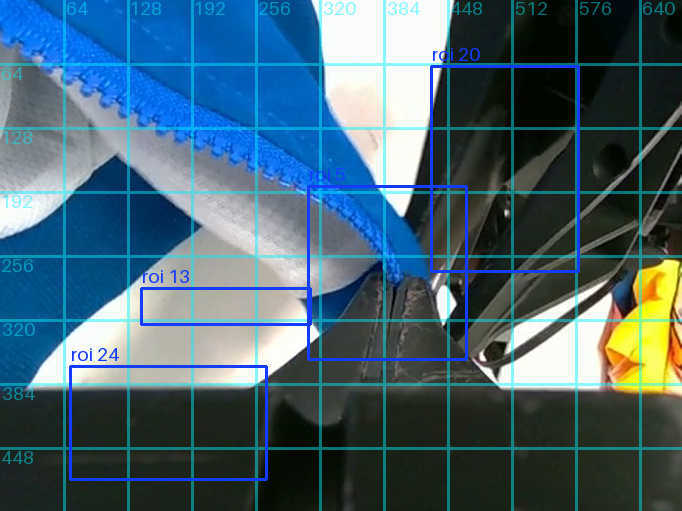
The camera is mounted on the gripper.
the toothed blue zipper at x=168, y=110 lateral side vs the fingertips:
left
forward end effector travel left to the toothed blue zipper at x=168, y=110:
0.008 m
